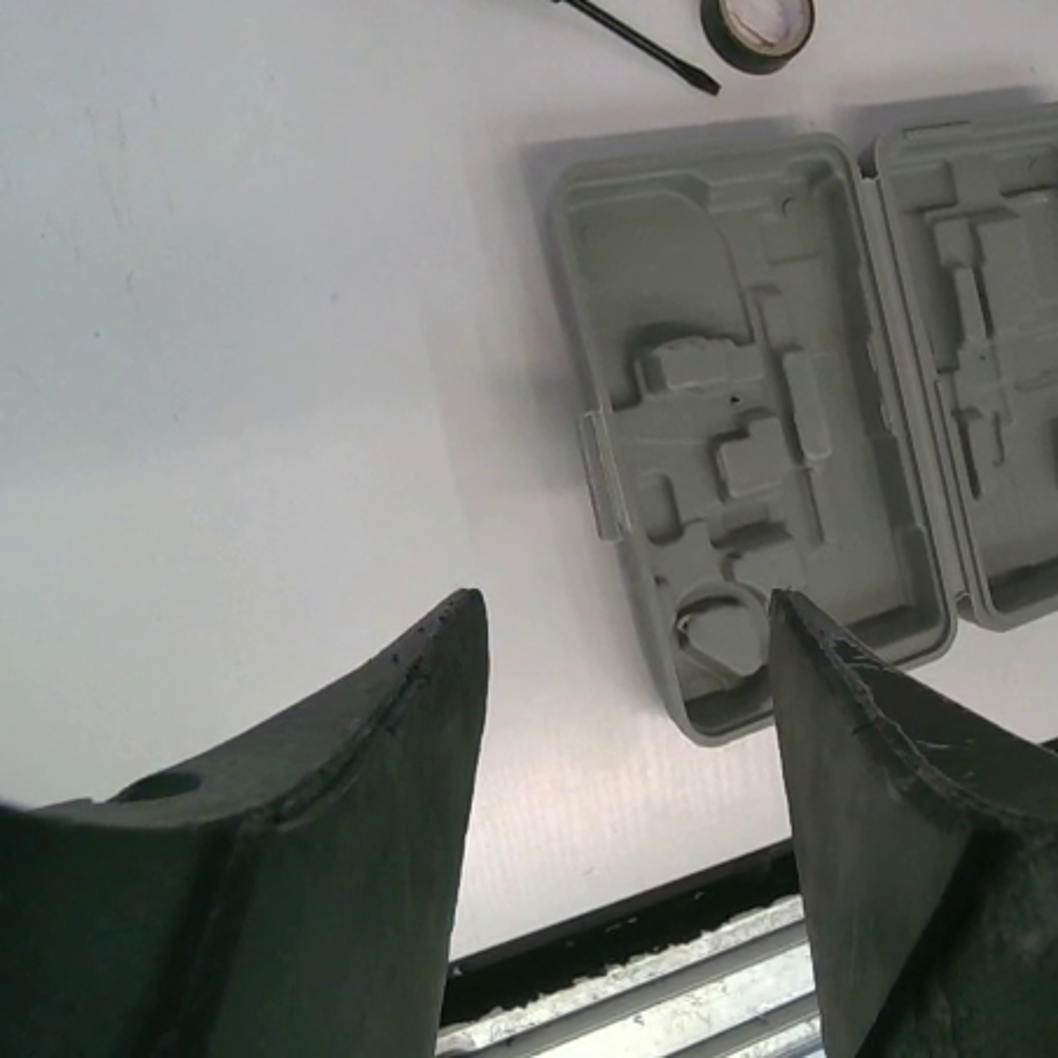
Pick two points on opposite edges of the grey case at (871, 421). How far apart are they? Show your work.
Physical span ≈ 20.0 cm
Edges: (814, 136), (919, 661)
Span in the image = √((919 − 814)² + (661 − 136)²) = 535 px
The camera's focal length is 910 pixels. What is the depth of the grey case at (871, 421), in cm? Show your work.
Depth = focal length × physical span ÷ span in the image = 910 × 20.0 ÷ 535 = 34.0 cm
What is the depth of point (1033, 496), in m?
0.384
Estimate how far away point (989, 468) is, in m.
0.365
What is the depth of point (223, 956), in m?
0.058
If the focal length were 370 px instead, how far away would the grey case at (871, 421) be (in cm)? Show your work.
Depth = focal length × physical span ÷ span in the image = 370 × 20.0 ÷ 535 = 13.8 cm
